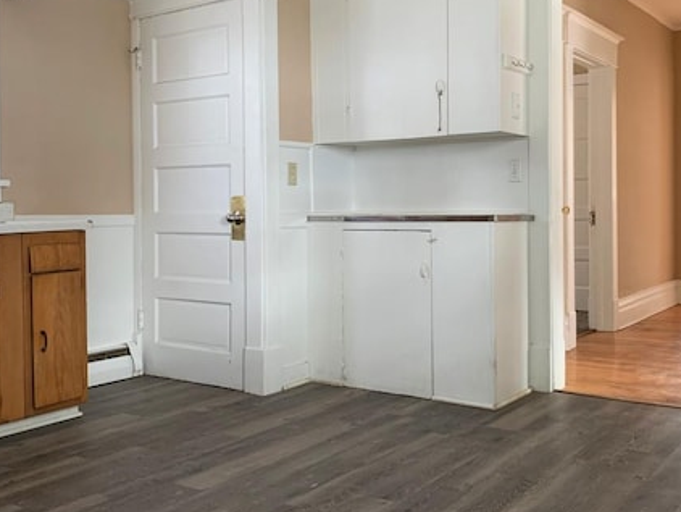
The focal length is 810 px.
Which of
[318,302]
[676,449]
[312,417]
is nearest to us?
[676,449]

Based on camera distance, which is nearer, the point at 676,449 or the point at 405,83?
the point at 676,449

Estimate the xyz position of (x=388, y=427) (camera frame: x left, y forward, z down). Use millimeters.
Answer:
(-206, 3511, 730)

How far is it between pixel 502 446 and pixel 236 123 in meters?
2.12

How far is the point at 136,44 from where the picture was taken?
4.65 m

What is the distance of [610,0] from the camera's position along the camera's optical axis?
5902 mm

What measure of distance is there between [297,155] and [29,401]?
69.5 inches

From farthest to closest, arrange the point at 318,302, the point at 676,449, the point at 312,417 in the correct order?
the point at 318,302 → the point at 312,417 → the point at 676,449

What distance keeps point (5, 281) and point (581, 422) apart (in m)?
2.50

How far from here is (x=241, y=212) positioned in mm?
4234

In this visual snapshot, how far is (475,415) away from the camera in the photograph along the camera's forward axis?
12.0ft

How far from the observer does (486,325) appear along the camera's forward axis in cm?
376

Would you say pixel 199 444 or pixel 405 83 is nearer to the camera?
pixel 199 444

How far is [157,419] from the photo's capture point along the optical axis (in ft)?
12.3

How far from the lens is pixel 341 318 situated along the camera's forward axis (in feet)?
14.1

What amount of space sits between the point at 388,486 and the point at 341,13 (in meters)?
2.57

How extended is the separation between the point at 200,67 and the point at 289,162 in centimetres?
71

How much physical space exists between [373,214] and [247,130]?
0.79 metres

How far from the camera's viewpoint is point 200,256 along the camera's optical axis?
4.46m

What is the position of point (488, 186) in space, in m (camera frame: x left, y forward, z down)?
(-0.76, 4.15, -0.36)

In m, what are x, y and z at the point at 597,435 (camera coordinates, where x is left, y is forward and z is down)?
(-1.05, 3.29, 0.73)

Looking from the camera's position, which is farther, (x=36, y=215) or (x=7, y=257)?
(x=36, y=215)

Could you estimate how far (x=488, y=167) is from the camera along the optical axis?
13.6 feet
